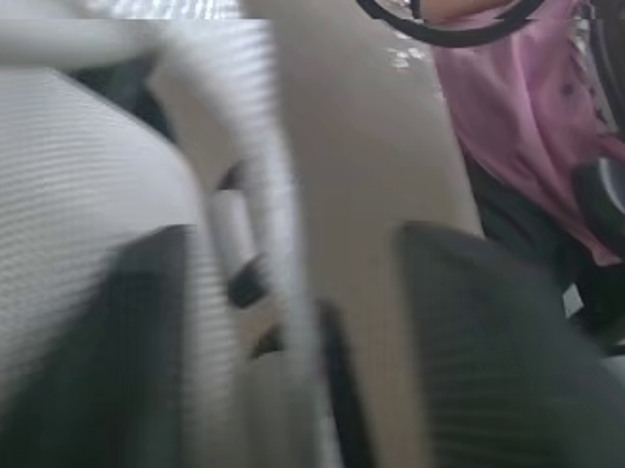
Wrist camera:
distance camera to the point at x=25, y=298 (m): 0.080
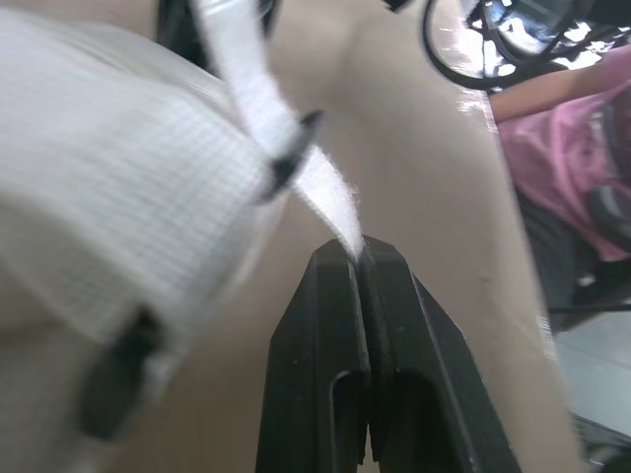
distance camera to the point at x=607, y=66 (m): 0.778
